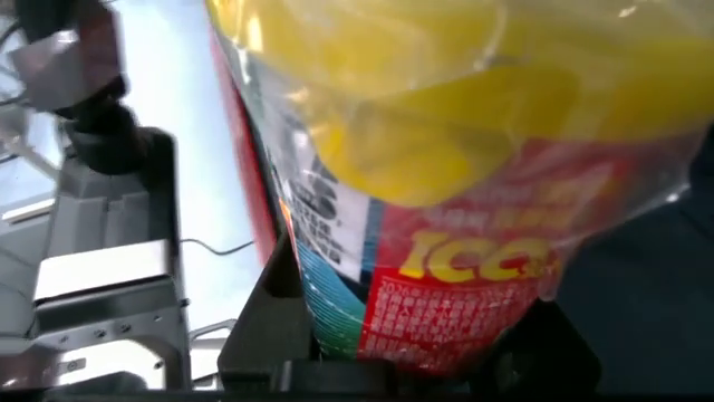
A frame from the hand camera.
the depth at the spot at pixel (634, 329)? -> Roughly 0.229 m from the viewpoint.
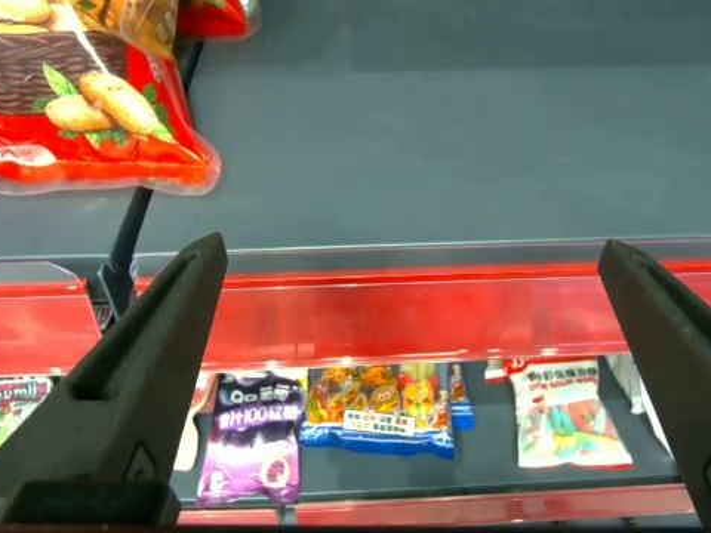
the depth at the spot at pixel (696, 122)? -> Roughly 0.224 m from the viewpoint.
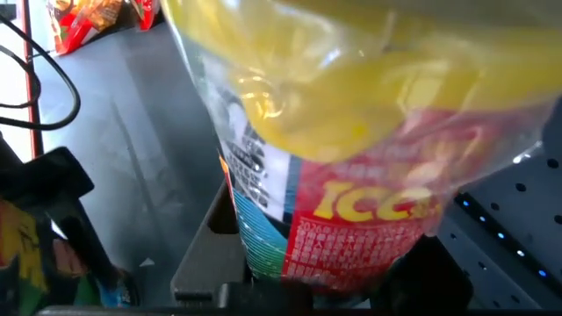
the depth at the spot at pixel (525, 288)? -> Roughly 0.183 m from the viewpoint.
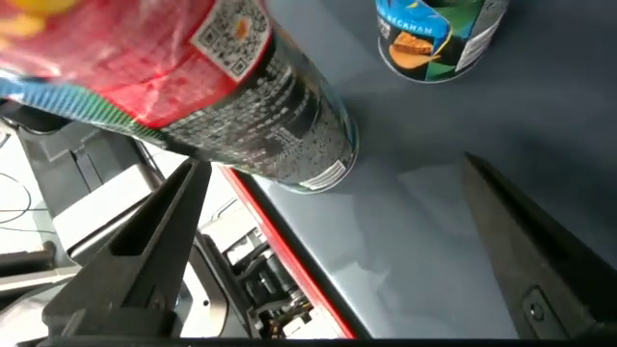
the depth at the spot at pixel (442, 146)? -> Roughly 0.193 m from the viewpoint.
